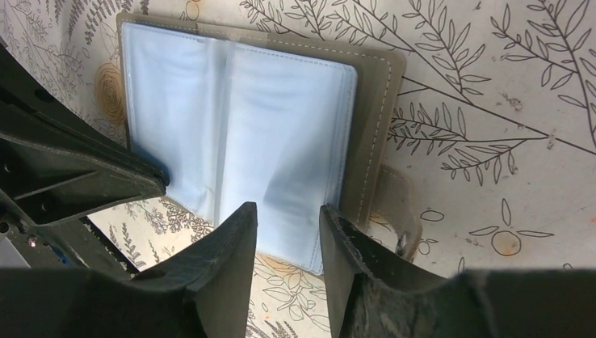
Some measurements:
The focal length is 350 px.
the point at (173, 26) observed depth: 18 cm
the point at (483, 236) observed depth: 13 cm
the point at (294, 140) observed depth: 15 cm
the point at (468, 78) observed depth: 12 cm
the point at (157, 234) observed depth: 23 cm
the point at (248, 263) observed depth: 12 cm
